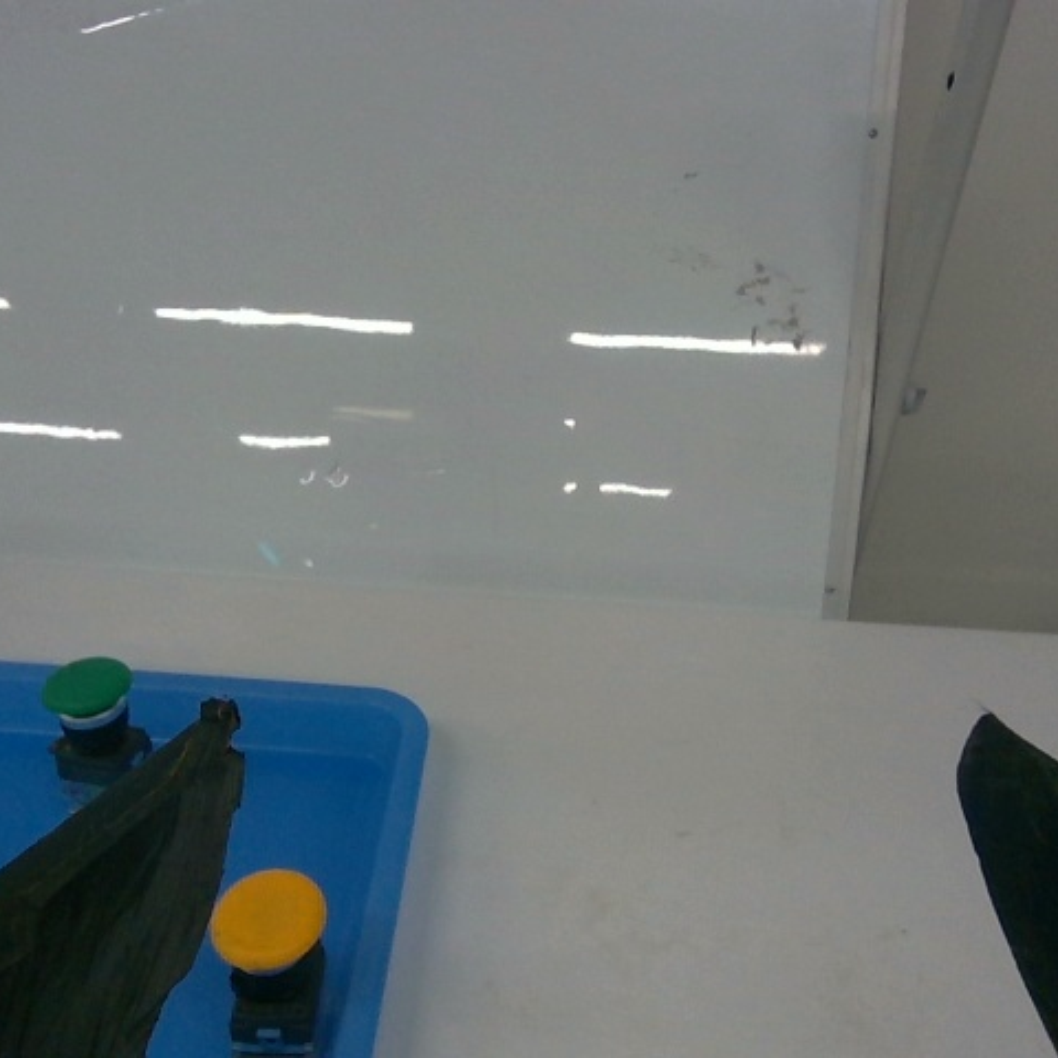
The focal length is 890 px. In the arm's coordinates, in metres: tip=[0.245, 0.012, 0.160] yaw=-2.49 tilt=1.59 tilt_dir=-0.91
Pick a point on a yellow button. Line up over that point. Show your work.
Yellow button: pixel (270, 944)
Going straight down, the gripper lands: below the image
Error right in the image ≈ -0.085 m
Error up in the image ≈ 0.109 m
Image right, in the arm's axes = (cos(yaw), sin(yaw)) = (cos(-2.49), sin(-2.49)) = (-0.795, -0.606)
Image up, in the arm's axes = (-sin(yaw), cos(yaw)) = (0.606, -0.795)
Move = error right × image right + error up × image up = -0.085 × (-0.795, -0.606) + 0.109 × (0.606, -0.795) = (0.134, -0.035) m
Target = tip + move = (0.245, 0.012) + (0.134, -0.035) = (0.379, -0.023) m
Distance to move = √(0.134² + (-0.035)²) = 0.138 m
Lined up to begin with (within 0.02 m)? 0.138 ≥ 0.02, so no
